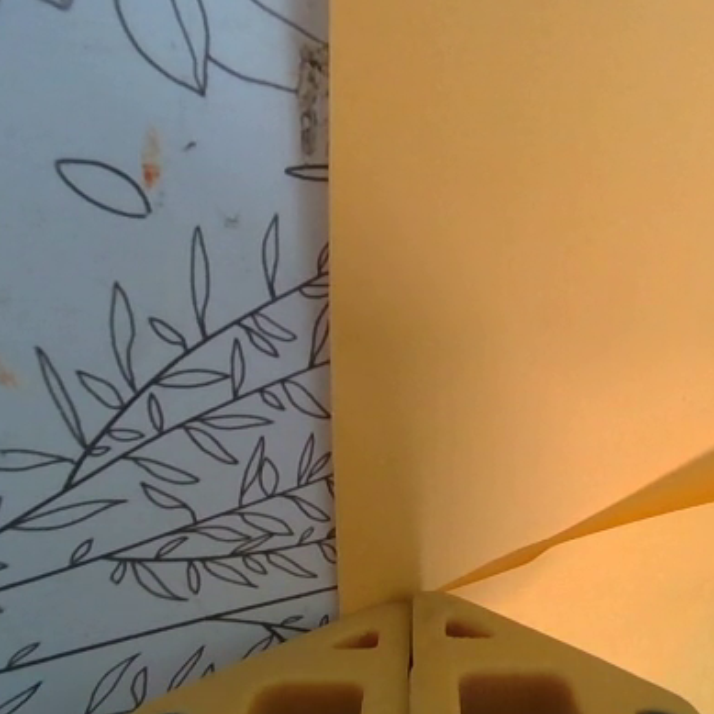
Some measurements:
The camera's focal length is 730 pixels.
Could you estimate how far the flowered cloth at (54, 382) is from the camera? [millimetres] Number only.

60

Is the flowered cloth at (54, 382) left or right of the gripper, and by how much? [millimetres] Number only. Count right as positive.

-30

